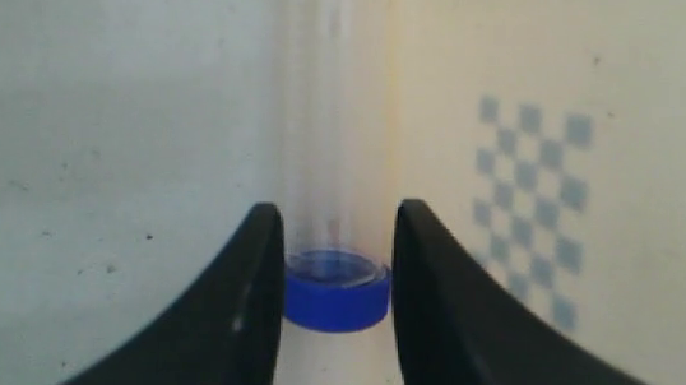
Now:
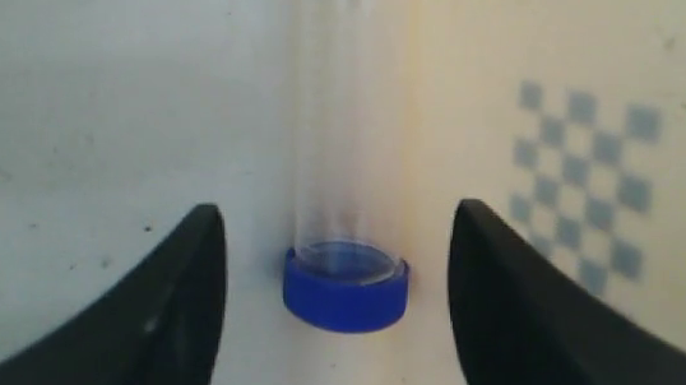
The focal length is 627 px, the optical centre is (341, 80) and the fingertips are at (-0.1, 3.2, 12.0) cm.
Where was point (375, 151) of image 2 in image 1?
[357, 164]
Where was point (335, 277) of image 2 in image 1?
[325, 281]
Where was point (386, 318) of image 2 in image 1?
[370, 318]
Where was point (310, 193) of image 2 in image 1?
[298, 204]
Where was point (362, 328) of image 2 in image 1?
[348, 328]
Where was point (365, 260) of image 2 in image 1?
[347, 266]
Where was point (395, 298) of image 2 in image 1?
[378, 300]
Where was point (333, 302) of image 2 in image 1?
[322, 305]
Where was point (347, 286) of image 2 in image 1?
[334, 289]
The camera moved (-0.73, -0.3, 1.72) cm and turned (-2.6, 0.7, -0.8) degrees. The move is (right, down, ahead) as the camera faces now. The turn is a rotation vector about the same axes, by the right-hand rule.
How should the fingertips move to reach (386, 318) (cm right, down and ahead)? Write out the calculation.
Same point in image 1: (370, 318)
Lens distortion: small
Corrected for the turn = (370, 318) rotated by (2.6, -0.7, 0.8) degrees = (359, 286)
Disparity in y = 286 - 318 = -32 px
Pixels from centre = 286 - 80 = 206 px
Depth = (focal length · move down - pixels from centre · move ahead) / disparity = (627 · (-0.3) - 206 · 1.72) / (-32) = (-188.1 - 354.32) / (-32) = -542.42 / (-32) = 17.0 cm
Right of the camera = (x - centre x) · depth / focal length = (386 - 341) · 17.0 / 627 = 1.2 cm
Down from the camera = (y - centre y) · depth / focal length = (318 - 80) · 17.0 / 627 = 6.5 cm
Offset = (right, down, depth) - fingertips = (1.2, 6.5, 17.0) - (-0.1, 3.2, 12.0) = (1.3, 3.3, 5.0) cm
Between the fingers? no
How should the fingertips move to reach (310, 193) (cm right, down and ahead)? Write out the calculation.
Same point in image 1: (298, 204)
Lens distortion: small
Corrected for the turn = (298, 204) rotated by (2.6, -0.7, 0.8) degrees = (289, 174)
Disparity in x = 289 - 310 = -21 px
Pixels from centre = 289 - 341 = -52 px
Depth = (focal length · move right - pixels from centre · move ahead) / disparity = (627 · (-0.73) - (-52) · 1.72) / (-21) = (-457.71 - (-89.44)) / (-21) = -368.27 / (-21) = 17.5 cm
Right of the camera = (x - centre x) · depth / focal length = (310 - 341) · 17.5 / 627 = -0.9 cm
Down from the camera = (y - centre y) · depth / focal length = (193 - 80) · 17.5 / 627 = 3.2 cm
Offset = (right, down, depth) - fingertips = (-0.9, 3.2, 17.5) - (-0.1, 3.2, 12.0) = (-0.8, 0.0, 5.5) cm
Between the fingers? no
